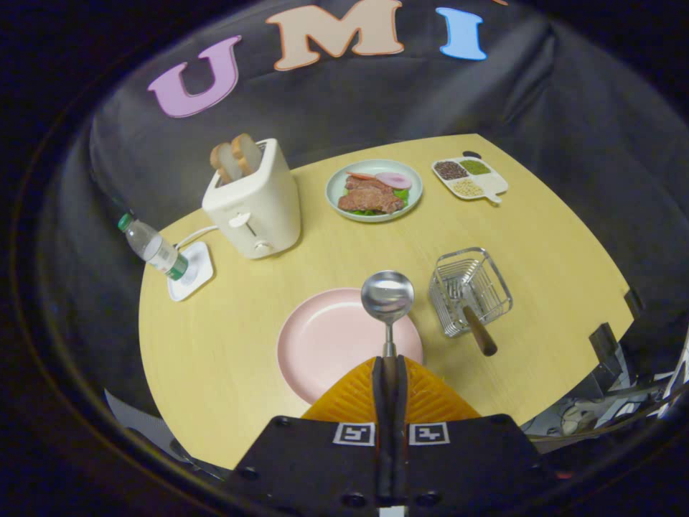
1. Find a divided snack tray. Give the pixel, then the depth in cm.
(470, 178), 47 centimetres
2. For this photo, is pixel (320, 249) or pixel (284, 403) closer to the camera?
Pixel (284, 403).
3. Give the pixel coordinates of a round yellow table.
(545, 244)
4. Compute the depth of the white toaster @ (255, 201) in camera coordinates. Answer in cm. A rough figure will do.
32 centimetres.
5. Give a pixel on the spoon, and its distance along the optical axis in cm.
(387, 296), 17 centimetres
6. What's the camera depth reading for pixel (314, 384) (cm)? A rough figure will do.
28 centimetres.
